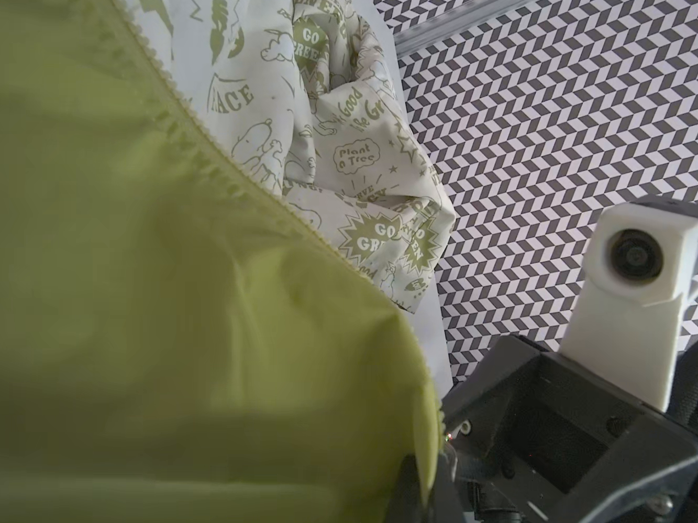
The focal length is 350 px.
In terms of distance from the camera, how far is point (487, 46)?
2.298ft

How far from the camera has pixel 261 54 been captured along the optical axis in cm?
22.6

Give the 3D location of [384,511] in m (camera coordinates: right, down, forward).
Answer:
(0.010, 0.066, 0.097)

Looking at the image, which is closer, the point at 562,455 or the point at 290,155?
the point at 562,455

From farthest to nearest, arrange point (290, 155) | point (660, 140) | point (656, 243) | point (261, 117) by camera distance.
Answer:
point (660, 140) → point (290, 155) → point (261, 117) → point (656, 243)

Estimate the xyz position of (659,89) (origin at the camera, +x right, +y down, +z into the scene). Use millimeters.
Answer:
(562, -297, 556)

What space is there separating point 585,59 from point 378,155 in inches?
22.76

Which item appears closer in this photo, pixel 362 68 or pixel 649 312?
pixel 649 312

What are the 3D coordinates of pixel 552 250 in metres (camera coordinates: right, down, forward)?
(0.409, -0.020, 0.646)

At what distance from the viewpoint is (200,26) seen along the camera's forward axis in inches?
6.72

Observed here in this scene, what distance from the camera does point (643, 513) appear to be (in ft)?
0.372

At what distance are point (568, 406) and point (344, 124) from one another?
0.278m

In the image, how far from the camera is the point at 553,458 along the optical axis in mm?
139

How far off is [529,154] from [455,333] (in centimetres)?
38.4

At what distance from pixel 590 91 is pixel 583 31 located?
0.359ft

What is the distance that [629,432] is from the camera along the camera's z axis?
0.368ft

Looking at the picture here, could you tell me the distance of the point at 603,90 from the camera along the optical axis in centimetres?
60.0

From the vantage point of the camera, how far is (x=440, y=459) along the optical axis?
0.082m

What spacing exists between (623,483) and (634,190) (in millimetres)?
682

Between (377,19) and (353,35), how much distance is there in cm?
38.1

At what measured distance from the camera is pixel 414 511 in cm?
6.7

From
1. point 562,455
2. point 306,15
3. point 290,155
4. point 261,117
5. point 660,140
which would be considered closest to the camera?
point 562,455
